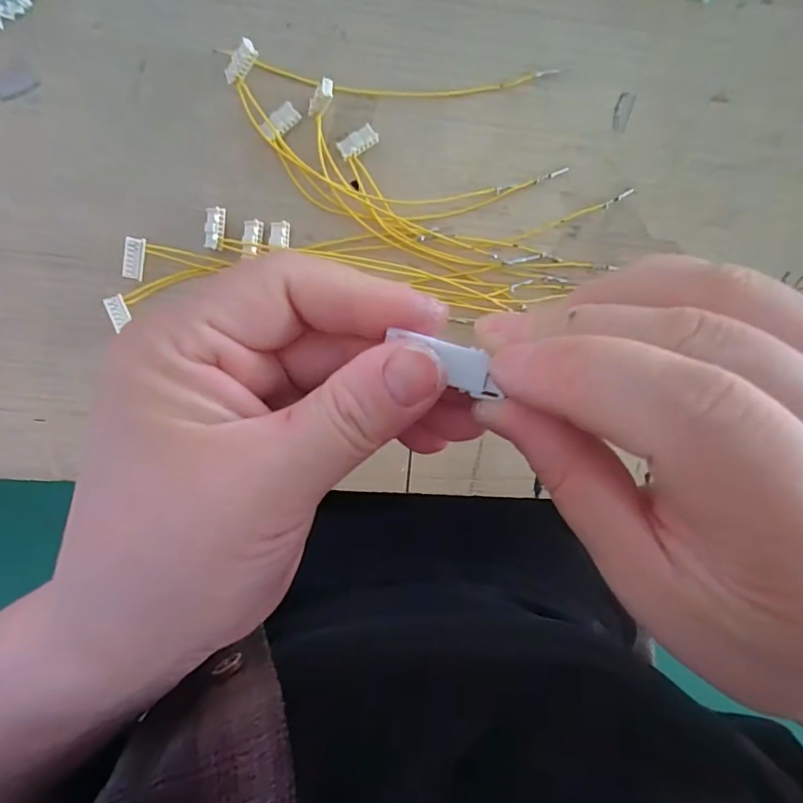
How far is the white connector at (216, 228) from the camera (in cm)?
24.4
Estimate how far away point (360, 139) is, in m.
0.242
